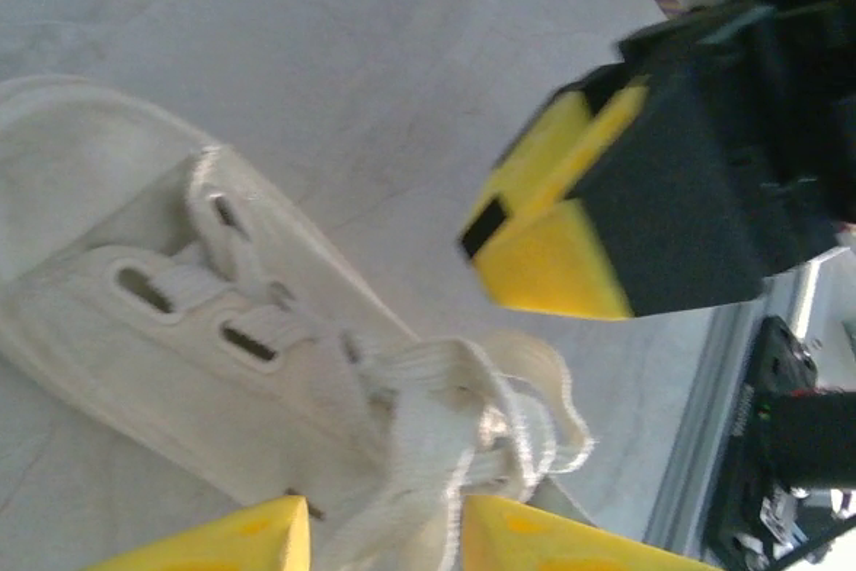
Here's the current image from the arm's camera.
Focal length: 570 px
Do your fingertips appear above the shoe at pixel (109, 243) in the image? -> No.
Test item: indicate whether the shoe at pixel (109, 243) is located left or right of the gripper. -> Left.
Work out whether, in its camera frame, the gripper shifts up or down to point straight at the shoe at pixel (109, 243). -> Up.
